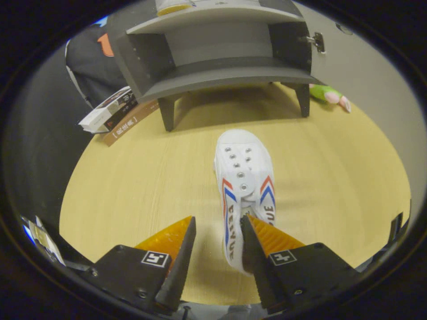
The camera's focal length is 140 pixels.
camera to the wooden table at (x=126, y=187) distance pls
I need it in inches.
9.5 in
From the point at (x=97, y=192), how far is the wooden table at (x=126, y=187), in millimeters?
100 mm
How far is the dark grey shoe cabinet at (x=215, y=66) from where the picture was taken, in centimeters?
28.8 cm
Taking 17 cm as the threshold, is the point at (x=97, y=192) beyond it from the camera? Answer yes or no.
yes
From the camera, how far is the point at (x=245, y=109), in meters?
0.350 m
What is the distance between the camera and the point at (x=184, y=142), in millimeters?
302 mm
